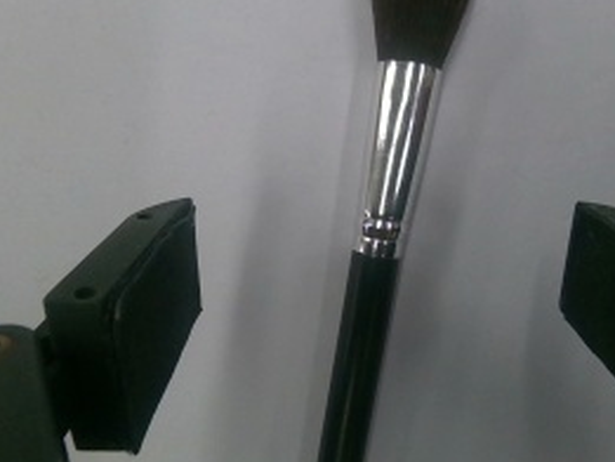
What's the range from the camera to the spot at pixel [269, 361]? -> Close to 14.2 centimetres.
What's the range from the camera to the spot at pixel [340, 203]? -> Close to 13.6 centimetres.
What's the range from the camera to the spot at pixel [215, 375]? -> Close to 14.4 centimetres.
